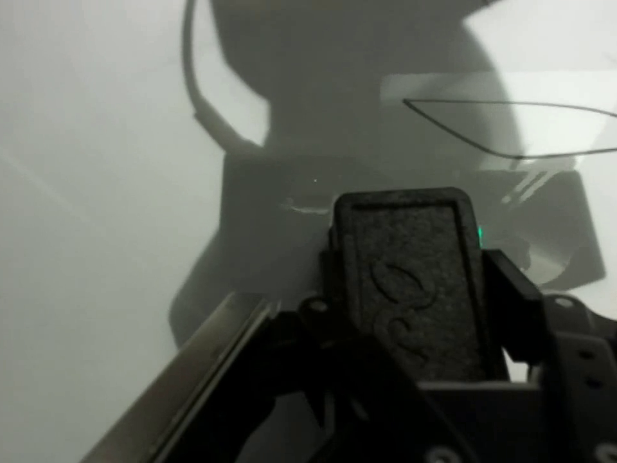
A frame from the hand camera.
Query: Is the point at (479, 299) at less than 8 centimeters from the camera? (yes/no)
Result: No.
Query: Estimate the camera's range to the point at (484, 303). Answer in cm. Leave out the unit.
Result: 15.1
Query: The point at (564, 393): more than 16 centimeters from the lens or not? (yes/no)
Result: No.
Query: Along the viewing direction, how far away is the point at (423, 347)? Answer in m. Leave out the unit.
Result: 0.147
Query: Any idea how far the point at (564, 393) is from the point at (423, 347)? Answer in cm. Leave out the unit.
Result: 6.6
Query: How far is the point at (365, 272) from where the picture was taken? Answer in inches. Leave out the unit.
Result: 6.3
